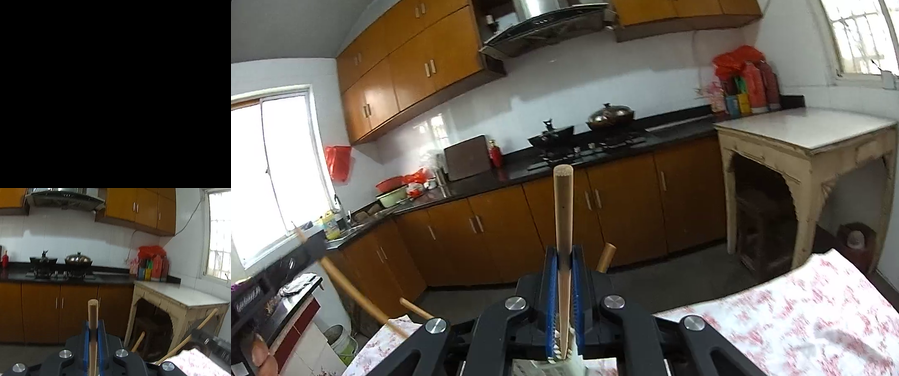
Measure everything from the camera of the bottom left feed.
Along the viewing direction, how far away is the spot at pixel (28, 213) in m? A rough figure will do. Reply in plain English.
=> It's about 1.5 metres away.
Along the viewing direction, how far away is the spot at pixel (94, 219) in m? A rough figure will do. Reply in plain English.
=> It's about 1.9 metres away.
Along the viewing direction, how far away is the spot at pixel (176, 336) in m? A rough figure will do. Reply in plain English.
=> It's about 1.0 metres away.
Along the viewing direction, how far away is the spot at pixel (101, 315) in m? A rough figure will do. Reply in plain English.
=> It's about 1.6 metres away.
